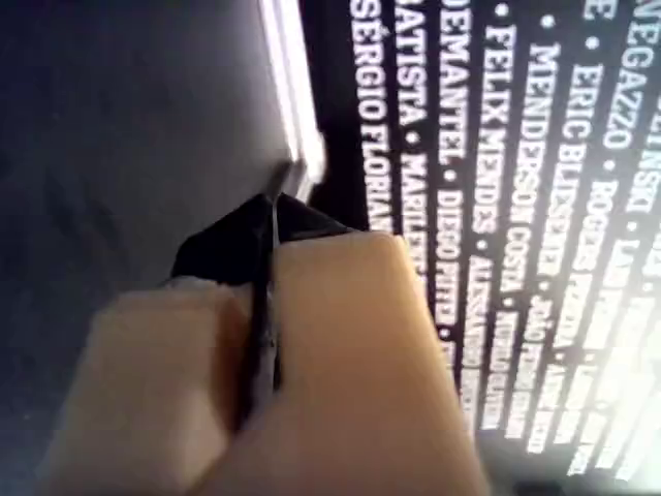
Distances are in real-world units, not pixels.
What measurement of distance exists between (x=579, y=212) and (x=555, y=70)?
0.18 m

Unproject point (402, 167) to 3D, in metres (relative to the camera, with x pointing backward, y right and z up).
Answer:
(-0.652, 0.080, 0.120)

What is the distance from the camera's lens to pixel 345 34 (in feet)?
1.82

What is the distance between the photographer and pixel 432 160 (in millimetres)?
635

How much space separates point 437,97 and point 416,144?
62 mm

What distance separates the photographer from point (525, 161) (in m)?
0.61

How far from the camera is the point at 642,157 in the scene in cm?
56.9

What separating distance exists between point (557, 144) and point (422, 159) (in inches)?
5.86

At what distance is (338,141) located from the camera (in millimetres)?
643

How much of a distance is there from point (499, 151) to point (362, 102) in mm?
165

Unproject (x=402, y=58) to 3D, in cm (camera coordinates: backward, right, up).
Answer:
(-55.9, 6.9, 21.8)

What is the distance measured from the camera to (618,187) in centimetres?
60.0

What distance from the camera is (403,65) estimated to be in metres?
0.56

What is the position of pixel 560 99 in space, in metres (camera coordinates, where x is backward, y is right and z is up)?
(-0.550, 0.231, 0.173)

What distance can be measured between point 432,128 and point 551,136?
128mm

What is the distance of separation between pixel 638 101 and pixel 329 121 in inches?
12.79

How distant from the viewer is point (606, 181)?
0.60 m

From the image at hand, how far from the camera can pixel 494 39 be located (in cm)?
52.5
